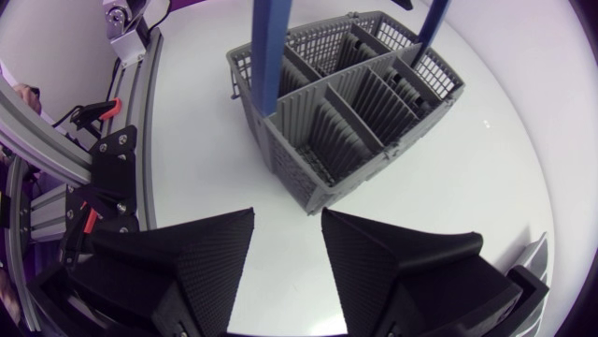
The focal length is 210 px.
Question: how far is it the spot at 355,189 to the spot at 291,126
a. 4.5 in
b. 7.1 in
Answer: a

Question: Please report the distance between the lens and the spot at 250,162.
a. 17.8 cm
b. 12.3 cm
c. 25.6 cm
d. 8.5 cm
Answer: c

